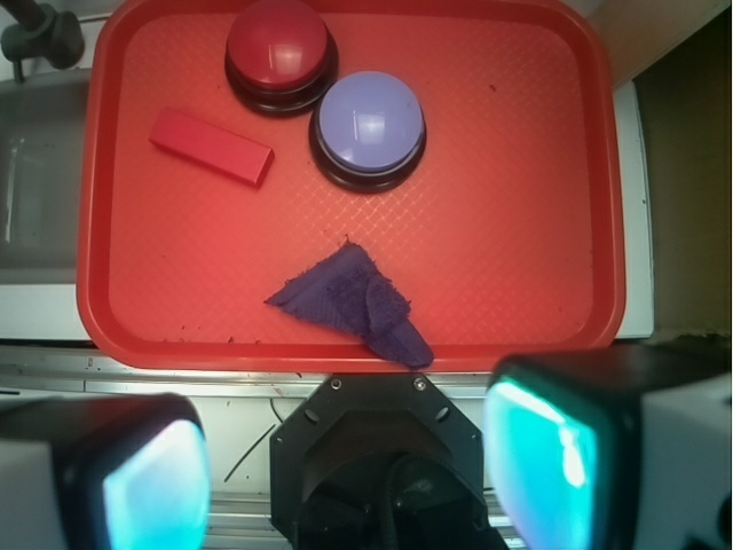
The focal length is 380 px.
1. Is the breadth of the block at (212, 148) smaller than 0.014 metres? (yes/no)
no
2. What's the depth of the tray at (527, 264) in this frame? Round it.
~28 centimetres
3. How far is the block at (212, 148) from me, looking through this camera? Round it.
~27 centimetres
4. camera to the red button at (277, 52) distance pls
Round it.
~25 centimetres
